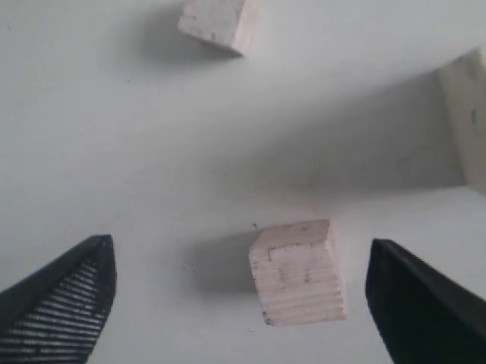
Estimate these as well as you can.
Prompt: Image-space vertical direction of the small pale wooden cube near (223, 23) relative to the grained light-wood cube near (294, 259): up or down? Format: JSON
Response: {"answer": "up"}

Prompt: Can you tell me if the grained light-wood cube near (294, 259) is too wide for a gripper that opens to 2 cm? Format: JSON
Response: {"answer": true}

